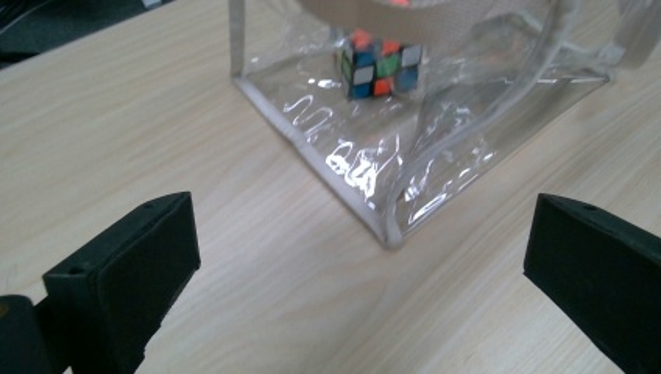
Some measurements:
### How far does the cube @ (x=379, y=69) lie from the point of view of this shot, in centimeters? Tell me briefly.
The cube @ (x=379, y=69) has a depth from the camera of 25.8 cm.

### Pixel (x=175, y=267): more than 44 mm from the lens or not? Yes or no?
yes

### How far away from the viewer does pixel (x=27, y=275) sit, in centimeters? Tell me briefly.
From where the picture was taken, pixel (x=27, y=275) is about 21.3 cm away.

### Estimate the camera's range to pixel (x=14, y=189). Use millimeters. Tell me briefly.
The camera is separated from pixel (x=14, y=189) by 246 mm.

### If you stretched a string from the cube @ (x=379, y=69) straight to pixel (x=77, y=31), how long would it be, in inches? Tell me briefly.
distance from the cube @ (x=379, y=69) to pixel (x=77, y=31) is roughly 63.3 in

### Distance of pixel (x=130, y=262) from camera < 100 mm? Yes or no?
yes

